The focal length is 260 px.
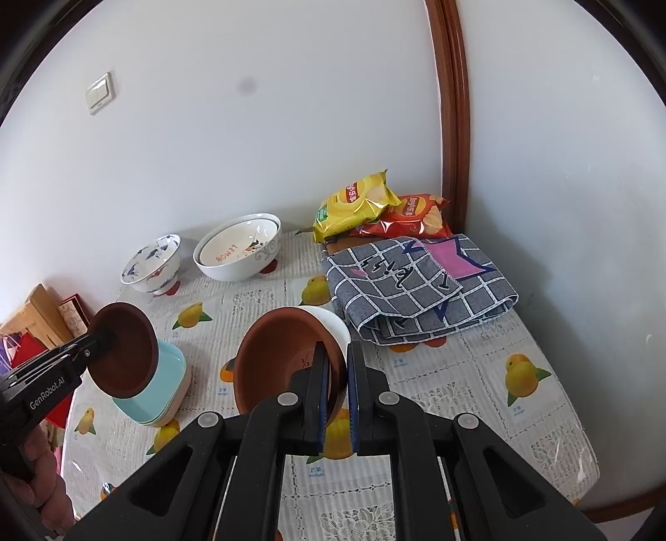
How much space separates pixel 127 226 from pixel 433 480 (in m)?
0.790

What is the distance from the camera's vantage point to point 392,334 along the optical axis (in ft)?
1.052

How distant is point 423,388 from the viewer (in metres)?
0.283

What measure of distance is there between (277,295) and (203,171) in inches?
13.93

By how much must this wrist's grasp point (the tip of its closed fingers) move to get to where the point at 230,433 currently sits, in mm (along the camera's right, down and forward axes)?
(-34, 9, -66)

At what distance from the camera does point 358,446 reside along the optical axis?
0.206ft

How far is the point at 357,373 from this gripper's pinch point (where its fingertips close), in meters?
0.040

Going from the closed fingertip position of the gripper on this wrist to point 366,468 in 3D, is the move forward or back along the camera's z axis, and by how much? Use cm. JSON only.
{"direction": "forward", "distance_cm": 9.2}

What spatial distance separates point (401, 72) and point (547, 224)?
44.5 cm

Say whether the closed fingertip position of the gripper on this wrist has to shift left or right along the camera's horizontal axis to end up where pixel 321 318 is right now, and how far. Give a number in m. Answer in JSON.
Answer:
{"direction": "left", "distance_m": 0.023}

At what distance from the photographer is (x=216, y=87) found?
1.243 ft

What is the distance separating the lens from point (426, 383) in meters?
0.287

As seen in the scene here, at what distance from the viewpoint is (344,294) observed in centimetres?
34.2

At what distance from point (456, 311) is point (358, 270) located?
16.2cm

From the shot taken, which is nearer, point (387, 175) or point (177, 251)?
point (177, 251)

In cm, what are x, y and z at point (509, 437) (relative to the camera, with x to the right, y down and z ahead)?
(19.7, 17.7, 20.8)

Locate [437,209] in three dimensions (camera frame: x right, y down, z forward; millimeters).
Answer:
(186, -141, 446)

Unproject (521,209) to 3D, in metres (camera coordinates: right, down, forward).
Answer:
(0.365, -0.148, 0.401)

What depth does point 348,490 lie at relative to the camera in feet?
0.671

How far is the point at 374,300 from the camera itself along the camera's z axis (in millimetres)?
325

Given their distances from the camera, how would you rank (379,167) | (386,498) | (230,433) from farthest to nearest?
(379,167)
(386,498)
(230,433)

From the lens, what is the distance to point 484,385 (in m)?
0.267

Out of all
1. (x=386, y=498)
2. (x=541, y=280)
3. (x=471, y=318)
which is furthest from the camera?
(x=541, y=280)

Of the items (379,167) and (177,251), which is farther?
(379,167)

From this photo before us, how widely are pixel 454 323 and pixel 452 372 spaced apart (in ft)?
0.225

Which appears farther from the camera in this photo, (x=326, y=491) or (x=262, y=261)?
(x=262, y=261)

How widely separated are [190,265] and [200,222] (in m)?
0.114
